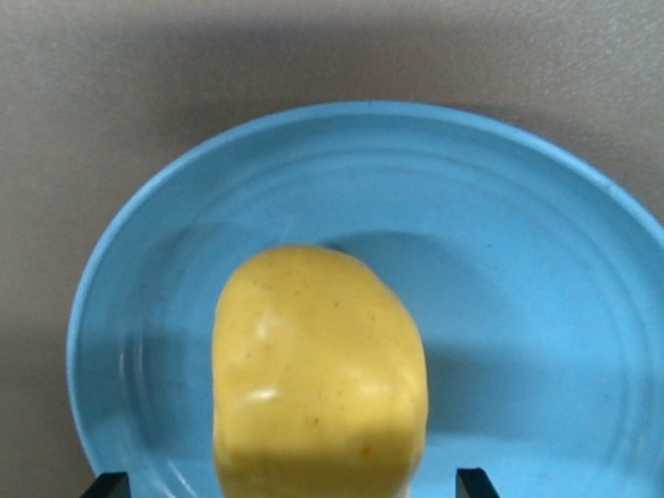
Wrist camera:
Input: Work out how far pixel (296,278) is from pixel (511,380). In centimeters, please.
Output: My estimate is 8cm.
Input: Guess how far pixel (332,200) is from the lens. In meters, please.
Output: I'd estimate 0.16m.
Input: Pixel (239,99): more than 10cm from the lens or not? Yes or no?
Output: yes
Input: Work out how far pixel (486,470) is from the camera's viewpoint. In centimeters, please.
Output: It's 18cm away.
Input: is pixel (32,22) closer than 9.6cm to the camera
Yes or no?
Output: no
